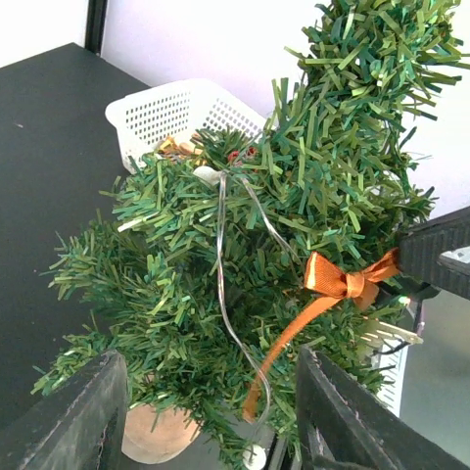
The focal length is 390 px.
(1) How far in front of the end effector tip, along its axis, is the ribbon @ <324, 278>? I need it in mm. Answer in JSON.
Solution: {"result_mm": 71}
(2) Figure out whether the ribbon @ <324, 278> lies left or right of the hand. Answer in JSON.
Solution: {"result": "right"}
